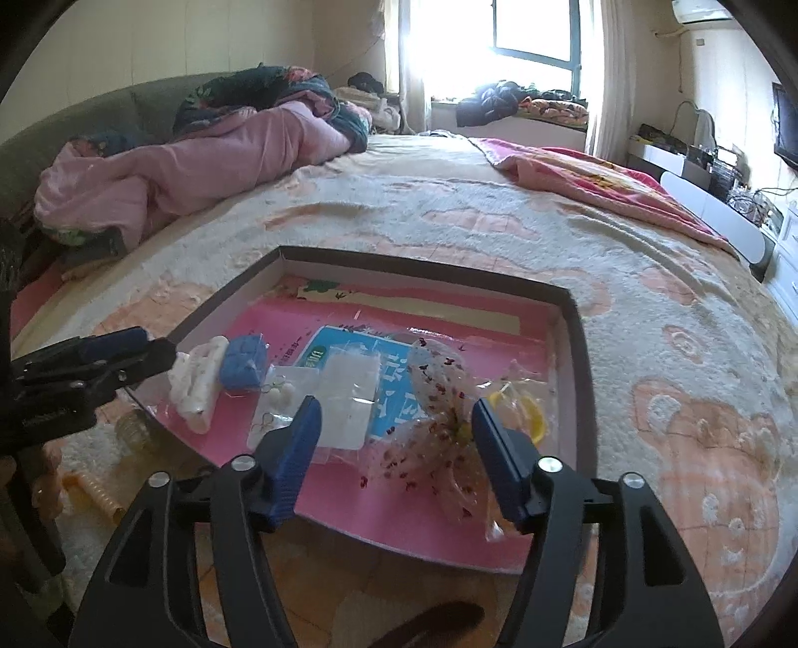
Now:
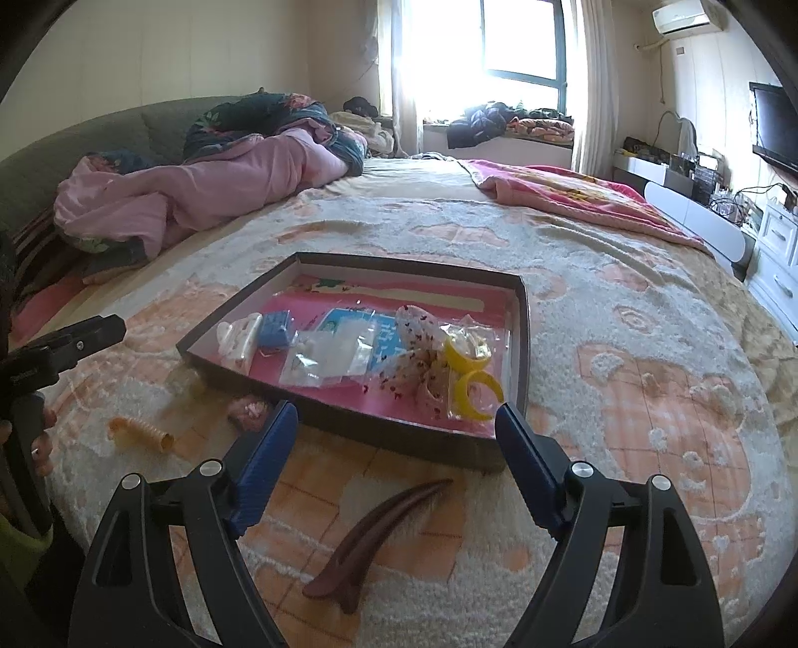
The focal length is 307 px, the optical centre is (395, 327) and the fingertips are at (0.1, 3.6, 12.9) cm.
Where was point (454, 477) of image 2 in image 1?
[483, 595]
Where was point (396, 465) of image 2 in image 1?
[406, 582]
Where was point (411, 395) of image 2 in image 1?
[429, 479]
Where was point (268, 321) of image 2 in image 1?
[233, 351]
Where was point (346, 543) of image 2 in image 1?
out of view
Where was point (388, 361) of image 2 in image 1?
[397, 435]
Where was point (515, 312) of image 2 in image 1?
[563, 339]
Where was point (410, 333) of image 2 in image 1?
[429, 384]
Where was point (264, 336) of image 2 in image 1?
[226, 376]
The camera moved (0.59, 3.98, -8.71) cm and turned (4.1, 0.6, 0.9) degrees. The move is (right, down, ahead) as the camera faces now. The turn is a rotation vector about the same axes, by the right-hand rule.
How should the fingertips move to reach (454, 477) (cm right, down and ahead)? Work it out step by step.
In image 1: (483, 595)
Lens distortion: too large to triangulate
Depth by eye ≈ 18.0 cm
Right of the camera ≈ 3.8 cm
Down from the camera ≈ 9.7 cm
From the fingertips = (right, down, depth) − fingertips = (3.8, 9.7, 18.0) − (0.1, 3.6, 12.9) = (3.7, 6.1, 5.1) cm
Between the fingers? no
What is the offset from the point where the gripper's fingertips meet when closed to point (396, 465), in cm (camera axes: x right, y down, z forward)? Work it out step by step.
In image 1: (406, 582)
Lens distortion: too large to triangulate
Depth by eye ≈ 19.0 cm
Right of the camera ≈ 0.0 cm
Down from the camera ≈ 9.2 cm
From the fingertips = (right, down, depth) − fingertips = (0.0, 9.2, 19.0) − (0.1, 3.6, 12.9) = (-0.1, 5.6, 6.1) cm
Between the fingers? no
